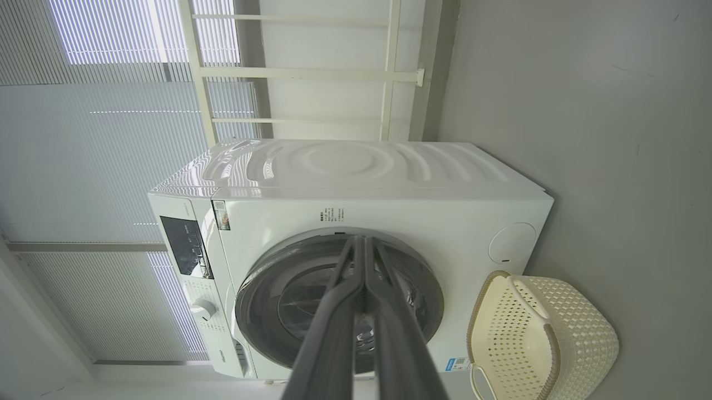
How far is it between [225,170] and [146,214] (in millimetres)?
1302

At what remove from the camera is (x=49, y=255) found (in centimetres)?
161.6

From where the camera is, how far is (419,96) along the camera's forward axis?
119.9 cm

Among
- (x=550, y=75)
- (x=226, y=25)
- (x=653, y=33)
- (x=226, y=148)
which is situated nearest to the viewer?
(x=653, y=33)

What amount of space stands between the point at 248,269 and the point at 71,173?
1.561 metres

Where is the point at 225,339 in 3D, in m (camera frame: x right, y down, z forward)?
(-0.315, 0.349, 0.665)

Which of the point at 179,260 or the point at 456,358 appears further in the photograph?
the point at 456,358

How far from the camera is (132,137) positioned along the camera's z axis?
1.337 metres

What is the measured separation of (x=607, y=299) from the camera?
42.9cm

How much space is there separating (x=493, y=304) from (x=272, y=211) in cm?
50.1

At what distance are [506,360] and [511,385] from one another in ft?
0.175

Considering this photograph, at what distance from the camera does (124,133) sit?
1326mm

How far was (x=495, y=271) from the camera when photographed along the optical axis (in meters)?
0.538

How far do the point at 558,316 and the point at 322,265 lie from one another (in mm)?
394

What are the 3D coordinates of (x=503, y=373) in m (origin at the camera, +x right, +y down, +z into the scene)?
(0.318, 0.374, 0.570)

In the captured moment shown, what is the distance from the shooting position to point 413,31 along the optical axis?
1.115 meters

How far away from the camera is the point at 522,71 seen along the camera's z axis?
0.648m

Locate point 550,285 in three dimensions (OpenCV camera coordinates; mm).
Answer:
(343, 153, 469)

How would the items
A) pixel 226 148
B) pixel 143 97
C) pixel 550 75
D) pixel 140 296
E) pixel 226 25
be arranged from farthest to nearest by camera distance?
pixel 140 296 > pixel 143 97 > pixel 226 25 > pixel 226 148 > pixel 550 75

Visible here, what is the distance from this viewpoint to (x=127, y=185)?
1442 mm

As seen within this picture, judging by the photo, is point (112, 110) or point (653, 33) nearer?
point (653, 33)

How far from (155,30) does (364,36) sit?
900 mm

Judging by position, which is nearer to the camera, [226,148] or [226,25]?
[226,148]
